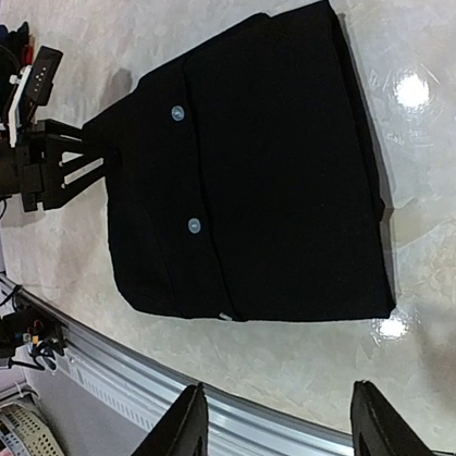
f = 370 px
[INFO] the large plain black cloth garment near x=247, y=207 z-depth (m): 0.266
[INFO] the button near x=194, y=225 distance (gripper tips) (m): 0.204
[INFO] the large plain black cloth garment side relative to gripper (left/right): left
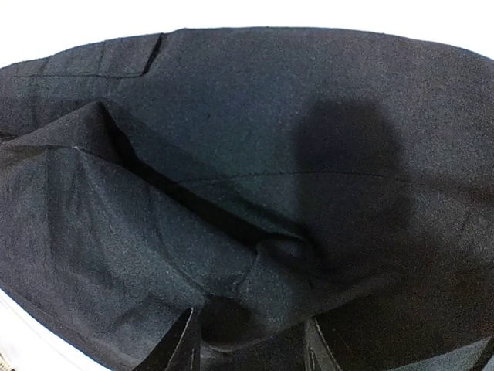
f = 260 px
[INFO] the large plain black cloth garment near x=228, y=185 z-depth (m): 0.101
